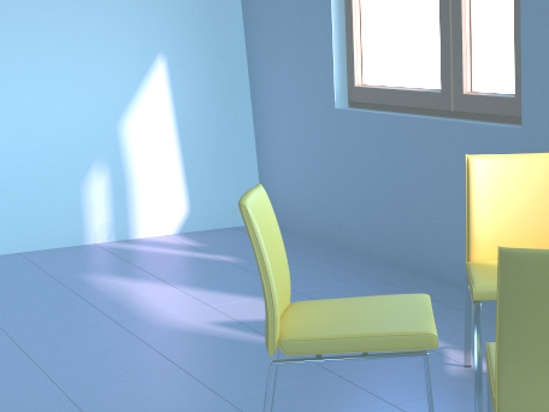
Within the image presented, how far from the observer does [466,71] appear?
4370mm

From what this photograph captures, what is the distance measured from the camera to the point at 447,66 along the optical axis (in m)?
4.47

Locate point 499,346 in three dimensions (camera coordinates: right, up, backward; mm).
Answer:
(434, -272, -2042)

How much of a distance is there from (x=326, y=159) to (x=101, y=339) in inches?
71.0

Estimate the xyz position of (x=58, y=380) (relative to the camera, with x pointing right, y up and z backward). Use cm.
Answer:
(-69, -56, -360)

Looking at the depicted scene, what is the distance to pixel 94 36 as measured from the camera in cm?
581

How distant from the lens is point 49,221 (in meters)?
5.76

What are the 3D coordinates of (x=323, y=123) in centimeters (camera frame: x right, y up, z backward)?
(25, 42, -542)

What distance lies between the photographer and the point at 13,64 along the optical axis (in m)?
5.64

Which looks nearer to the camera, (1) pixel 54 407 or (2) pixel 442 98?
(1) pixel 54 407

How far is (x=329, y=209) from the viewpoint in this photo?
5.47 m

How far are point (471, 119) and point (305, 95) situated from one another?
4.50 feet

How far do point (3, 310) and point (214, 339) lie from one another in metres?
1.07

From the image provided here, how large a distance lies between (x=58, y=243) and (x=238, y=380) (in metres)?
2.55

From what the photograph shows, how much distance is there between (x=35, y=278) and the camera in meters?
5.10

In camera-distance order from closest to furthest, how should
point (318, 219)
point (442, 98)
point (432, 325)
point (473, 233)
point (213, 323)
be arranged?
1. point (432, 325)
2. point (473, 233)
3. point (213, 323)
4. point (442, 98)
5. point (318, 219)

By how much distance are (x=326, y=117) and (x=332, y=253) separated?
2.25 feet

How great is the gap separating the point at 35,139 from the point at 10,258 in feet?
2.05

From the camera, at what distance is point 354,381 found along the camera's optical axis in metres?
3.40

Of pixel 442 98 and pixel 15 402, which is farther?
pixel 442 98

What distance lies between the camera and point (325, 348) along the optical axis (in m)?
2.59

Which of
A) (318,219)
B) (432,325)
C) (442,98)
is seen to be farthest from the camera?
(318,219)

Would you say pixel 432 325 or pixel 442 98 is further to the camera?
pixel 442 98
